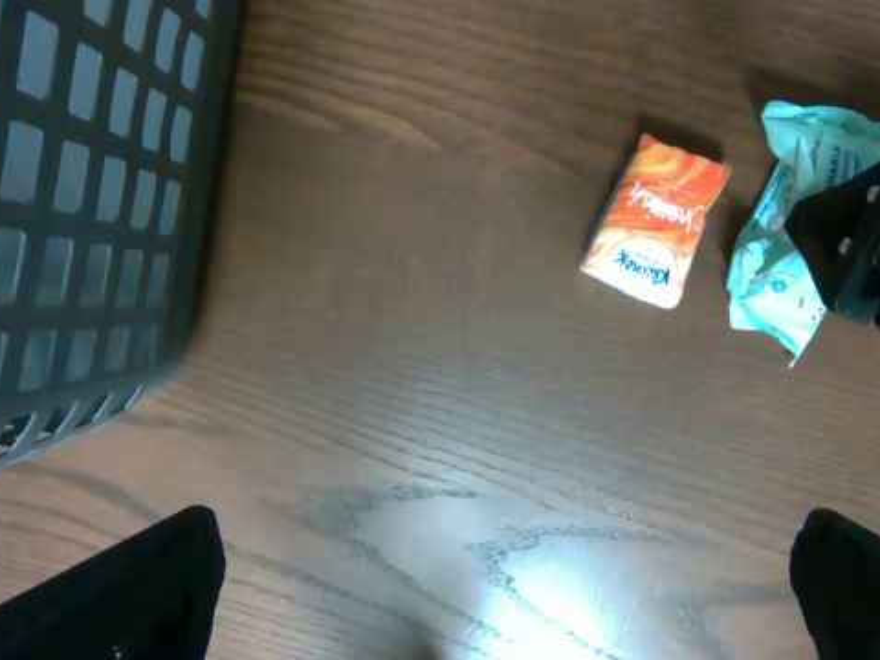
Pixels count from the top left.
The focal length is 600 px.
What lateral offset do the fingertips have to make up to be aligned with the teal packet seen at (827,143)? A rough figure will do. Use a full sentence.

Relative to the jaws, the side-to-side position of the teal packet seen at (827,143) is 147 mm to the right.

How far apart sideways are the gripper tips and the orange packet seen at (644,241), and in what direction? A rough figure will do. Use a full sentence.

With respect to the gripper tips, the lateral displacement of the orange packet seen at (644,241) is 67 mm to the right.

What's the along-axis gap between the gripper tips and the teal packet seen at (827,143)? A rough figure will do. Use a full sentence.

For the fingertips to be even with the teal packet seen at (827,143), the arm must advance 210 mm.

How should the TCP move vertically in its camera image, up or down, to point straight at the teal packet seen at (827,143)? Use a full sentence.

In my own camera frame, to point at the teal packet seen at (827,143) I have to go up.

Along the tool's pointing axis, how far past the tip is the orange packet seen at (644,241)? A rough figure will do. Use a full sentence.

Measured along the approach axis, the fingertips are short of the orange packet seen at (644,241) by 206 mm.

